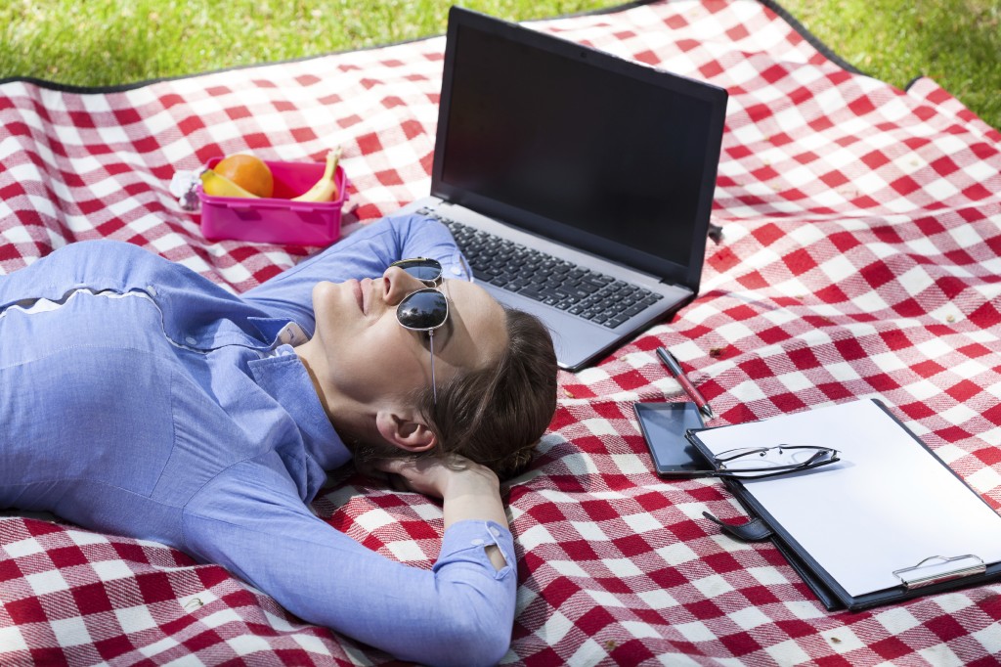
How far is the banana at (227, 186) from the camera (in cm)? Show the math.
Edges: (204, 171), (257, 197)
True size parallel to the image plane ≈ 18.5 cm
Size in pixels = sqrt((257 - 204)^2 + (197 - 171)^2) = 59 px
Focal length ≈ 1080 px
Depth = focal length * true size / size in pixels = 1080 * 18.5 / 59 = 338.6 cm
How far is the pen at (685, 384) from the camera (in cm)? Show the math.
Edges: (658, 347), (713, 417)
True size parallel to the image plane ≈ 23.5 cm
Size in pixels = sqrt((713 - 658)^2 + (417 - 347)^2) = 89 px
Depth = focal length * true size / size in pixels = 1080 * 23.5 / 89 = 285.2 cm
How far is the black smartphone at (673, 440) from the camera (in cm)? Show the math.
Edges: (634, 403), (712, 470)
True size parallel to the image plane ≈ 25.6 cm
Size in pixels = sqrt((712 - 634)^2 + (470 - 403)^2) = 103 px
Depth = focal length * true size / size in pixels = 1080 * 25.6 / 103 = 268.4 cm
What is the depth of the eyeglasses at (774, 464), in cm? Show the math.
Edges: (712, 472), (840, 458)
True size parallel to the image plane ≈ 29.8 cm
Size in pixels = sqrt((840 - 712)^2 + (472 - 458)^2) = 129 px
Depth = focal length * true size / size in pixels = 1080 * 29.8 / 129 = 249.5 cm
